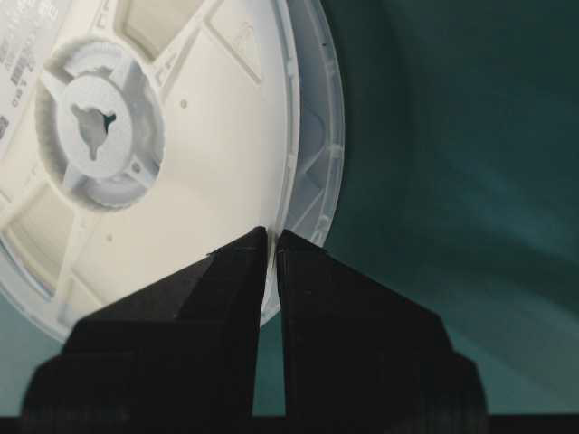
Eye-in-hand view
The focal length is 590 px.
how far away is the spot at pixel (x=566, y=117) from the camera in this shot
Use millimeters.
131 mm
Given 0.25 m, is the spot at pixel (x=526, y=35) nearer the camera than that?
yes
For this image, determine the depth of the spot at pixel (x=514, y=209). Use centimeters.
14.3 cm
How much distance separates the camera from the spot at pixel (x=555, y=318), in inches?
5.7 in
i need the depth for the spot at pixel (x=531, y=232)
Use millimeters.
142 mm
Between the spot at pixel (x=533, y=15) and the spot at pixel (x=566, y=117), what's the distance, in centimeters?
2.4 cm
